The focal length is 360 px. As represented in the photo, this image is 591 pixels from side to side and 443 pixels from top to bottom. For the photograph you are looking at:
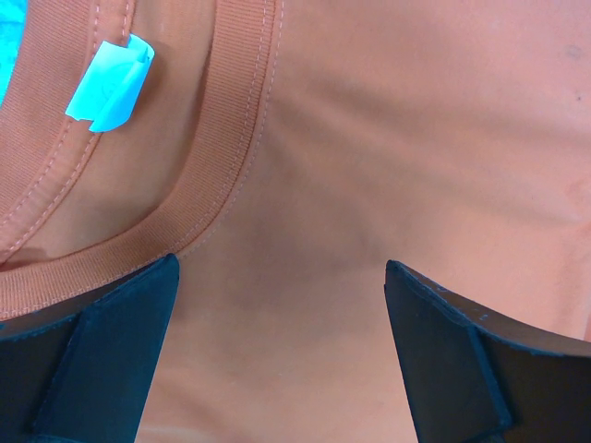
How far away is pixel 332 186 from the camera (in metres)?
0.162

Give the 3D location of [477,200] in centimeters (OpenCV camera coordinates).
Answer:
(9.7, -1.2, 19.0)

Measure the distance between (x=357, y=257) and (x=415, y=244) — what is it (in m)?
0.033

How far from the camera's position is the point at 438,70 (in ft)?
0.507

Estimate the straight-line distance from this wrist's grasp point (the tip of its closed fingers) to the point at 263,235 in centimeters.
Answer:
1.9

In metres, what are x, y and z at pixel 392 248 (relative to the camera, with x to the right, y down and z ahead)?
(0.051, 0.013, 0.186)

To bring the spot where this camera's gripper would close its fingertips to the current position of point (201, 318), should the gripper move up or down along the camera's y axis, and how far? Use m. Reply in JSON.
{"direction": "down", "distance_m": 0.027}

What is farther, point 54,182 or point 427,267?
point 427,267

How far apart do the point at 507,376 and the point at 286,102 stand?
0.116 metres

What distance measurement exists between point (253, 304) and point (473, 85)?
144 mm

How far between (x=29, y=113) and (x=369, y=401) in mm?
232

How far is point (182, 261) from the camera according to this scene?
15.6 cm

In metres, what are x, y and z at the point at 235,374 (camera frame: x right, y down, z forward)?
(-0.031, 0.079, 0.190)

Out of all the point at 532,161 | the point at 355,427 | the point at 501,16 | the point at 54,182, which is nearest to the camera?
the point at 54,182

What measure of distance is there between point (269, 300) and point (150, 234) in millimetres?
64

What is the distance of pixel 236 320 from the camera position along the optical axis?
17.6 centimetres

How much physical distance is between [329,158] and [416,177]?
0.047m

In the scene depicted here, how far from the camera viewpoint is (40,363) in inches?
2.78

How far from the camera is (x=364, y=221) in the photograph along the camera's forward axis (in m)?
0.175

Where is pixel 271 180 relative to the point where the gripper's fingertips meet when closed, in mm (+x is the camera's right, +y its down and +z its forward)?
(-4, -36, 3)

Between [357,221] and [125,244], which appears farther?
[357,221]

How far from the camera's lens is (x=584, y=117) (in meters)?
0.188

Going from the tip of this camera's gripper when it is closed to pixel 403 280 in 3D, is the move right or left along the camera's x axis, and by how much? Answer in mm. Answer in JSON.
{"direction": "right", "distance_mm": 44}

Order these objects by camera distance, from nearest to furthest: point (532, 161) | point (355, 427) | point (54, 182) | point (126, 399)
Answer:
point (126, 399) < point (54, 182) < point (532, 161) < point (355, 427)

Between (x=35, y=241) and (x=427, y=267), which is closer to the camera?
(x=35, y=241)

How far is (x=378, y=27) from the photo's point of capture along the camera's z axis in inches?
5.53

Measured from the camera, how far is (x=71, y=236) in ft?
0.457
